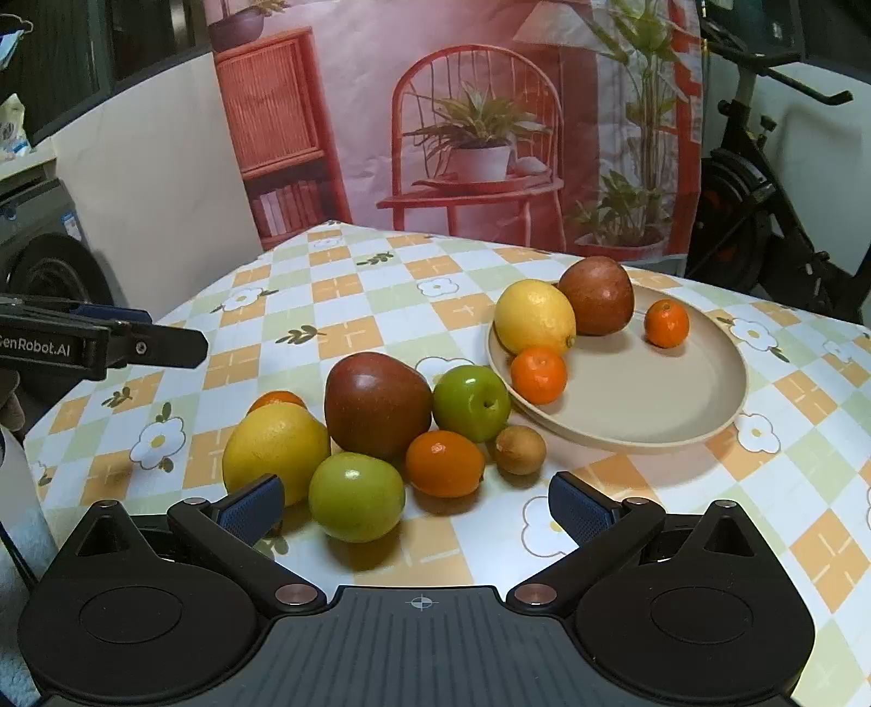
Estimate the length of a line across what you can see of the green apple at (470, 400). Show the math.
Physical size ≈ 4.5 cm
Edges: (435, 386), (508, 415)
Size in the image = √((508 - 435)² + (415 - 386)²) = 79 px
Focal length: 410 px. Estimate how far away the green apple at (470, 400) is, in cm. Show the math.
Distance = focal length · physical size / size in the image = 410 · 4.5 / 79 = 23.4 cm
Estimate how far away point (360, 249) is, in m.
0.524
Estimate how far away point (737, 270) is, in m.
0.941
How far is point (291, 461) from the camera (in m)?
0.193
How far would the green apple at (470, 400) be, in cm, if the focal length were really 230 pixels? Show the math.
Distance = focal length · physical size / size in the image = 230 · 4.5 / 79 = 13.1 cm
